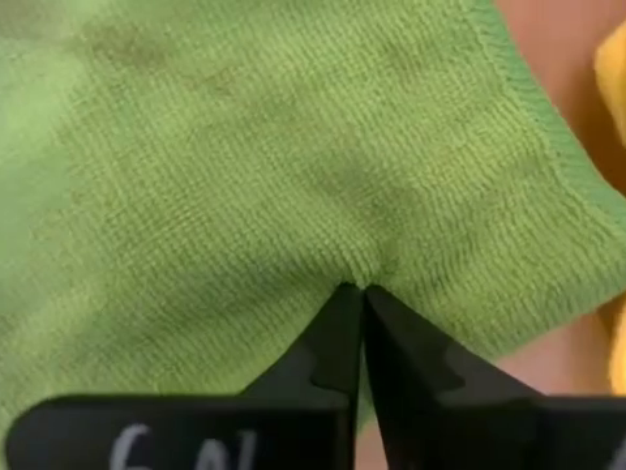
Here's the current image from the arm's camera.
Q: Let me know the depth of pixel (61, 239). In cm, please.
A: Estimated at 10.4 cm.
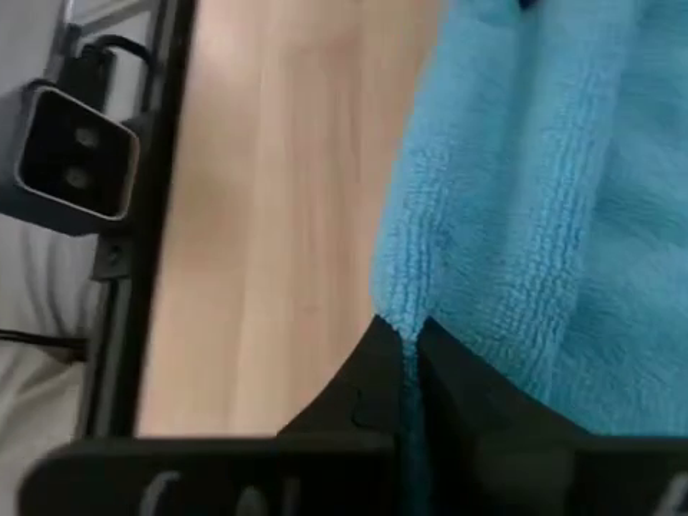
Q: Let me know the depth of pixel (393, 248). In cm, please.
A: Estimated at 10.5 cm.
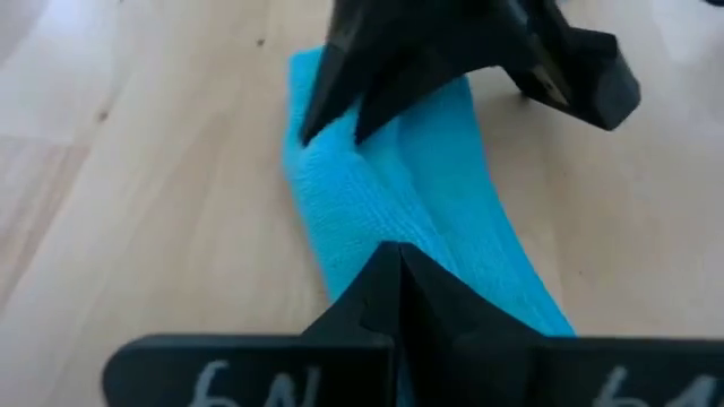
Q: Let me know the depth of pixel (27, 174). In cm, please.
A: Estimated at 13.6 cm.
